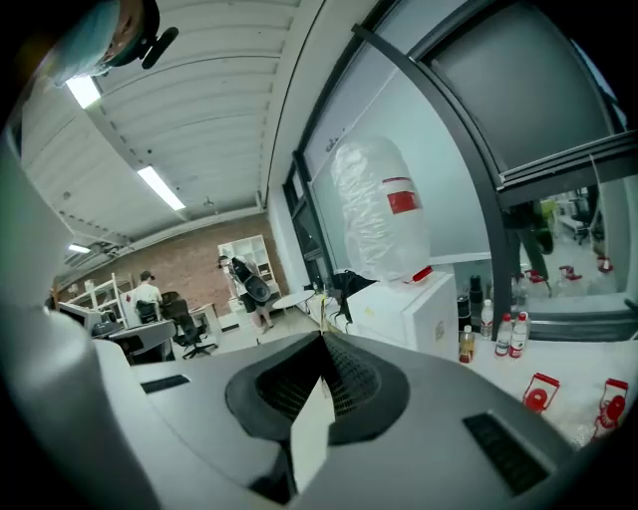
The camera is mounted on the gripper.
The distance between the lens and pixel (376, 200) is 438 millimeters.
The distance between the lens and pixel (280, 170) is 2632 millimeters.
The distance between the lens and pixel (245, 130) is 1740 millimeters.
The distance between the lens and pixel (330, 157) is 1531 millimeters.
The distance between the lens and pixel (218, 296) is 3522 millimeters.
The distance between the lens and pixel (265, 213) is 4122 millimeters.
